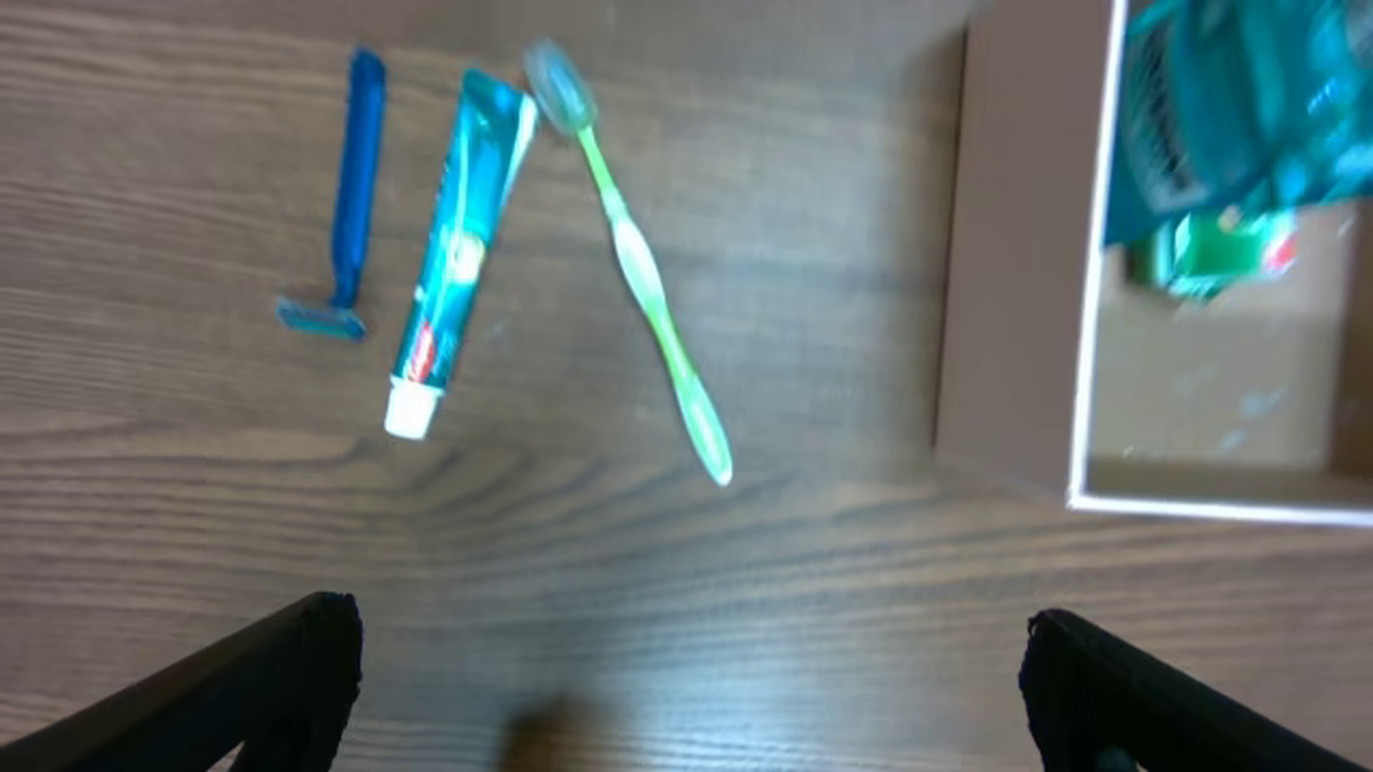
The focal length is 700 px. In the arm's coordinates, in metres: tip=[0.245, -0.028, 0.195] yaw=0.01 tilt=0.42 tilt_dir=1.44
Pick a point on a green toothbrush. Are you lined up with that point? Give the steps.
Green toothbrush: pixel (565, 97)
Going straight down, the gripper lands at: (656, 450)
Offset right in the image: about -0.036 m
Offset up in the image: about 0.139 m
Image right, in the arm's axes = (cos(yaw), sin(yaw)) = (cos(0.01), sin(0.01)) = (1.000, 0.010)
Image up, in the arm's axes = (-sin(yaw), cos(yaw)) = (-0.010, 1.000)
Move = offset right * image right + offset up * image up = -0.036 * (1.000, 0.010) + 0.139 * (-0.010, 1.000) = (-0.037, 0.139) m
Target = tip + move = (0.245, -0.028) + (-0.037, 0.139) = (0.208, 0.111) m
Distance to move = sqrt((-0.037)^2 + 0.139^2) = 0.144 m
Lined up (within 0.02 m)? 0.144 >= 0.02, so no
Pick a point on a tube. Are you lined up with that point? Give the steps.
Tube: pixel (498, 114)
Going straight down, the gripper lands at: (656, 450)
Offset right in the image: about -0.062 m
Offset up in the image: about 0.134 m
Image right, in the arm's axes = (cos(yaw), sin(yaw)) = (cos(0.01), sin(0.01)) = (1.000, 0.010)
Image up, in the arm's axes = (-sin(yaw), cos(yaw)) = (-0.010, 1.000)
Move = offset right * image right + offset up * image up = -0.062 * (1.000, 0.010) + 0.134 * (-0.010, 1.000) = (-0.063, 0.133) m
Target = tip + move = (0.245, -0.028) + (-0.063, 0.133) = (0.182, 0.105) m
Distance to move = sqrt((-0.063)^2 + 0.133^2) = 0.147 m
Lined up (within 0.02 m)? 0.147 >= 0.02, so no
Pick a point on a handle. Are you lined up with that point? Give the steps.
Handle: pixel (370, 73)
Going straight down, the gripper lands at: (656, 450)
Offset right in the image: about -0.114 m
Offset up in the image: about 0.150 m
Image right, in the arm's axes = (cos(yaw), sin(yaw)) = (cos(0.01), sin(0.01)) = (1.000, 0.010)
Image up, in the arm's axes = (-sin(yaw), cos(yaw)) = (-0.010, 1.000)
Move = offset right * image right + offset up * image up = -0.114 * (1.000, 0.010) + 0.150 * (-0.010, 1.000) = (-0.116, 0.149) m
Target = tip + move = (0.245, -0.028) + (-0.116, 0.149) = (0.129, 0.121) m
Distance to move = sqrt((-0.116)^2 + 0.149^2) = 0.189 m
Lined up (within 0.02 m)? 0.189 >= 0.02, so no
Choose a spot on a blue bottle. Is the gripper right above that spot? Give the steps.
Blue bottle: pixel (1247, 71)
Going straight down, the gripper lands at: (656, 450)
Offset right in the image: about 0.148 m
Offset up in the image: about 0.113 m
Image right, in the arm's axes = (cos(yaw), sin(yaw)) = (cos(0.01), sin(0.01)) = (1.000, 0.010)
Image up, in the arm's axes = (-sin(yaw), cos(yaw)) = (-0.010, 1.000)
Move = offset right * image right + offset up * image up = 0.148 * (1.000, 0.010) + 0.113 * (-0.010, 1.000) = (0.147, 0.114) m
Target = tip + move = (0.245, -0.028) + (0.147, 0.114) = (0.392, 0.086) m
Distance to move = sqrt(0.147^2 + 0.114^2) = 0.186 m
Lined up (within 0.02 m)? 0.186 >= 0.02, so no
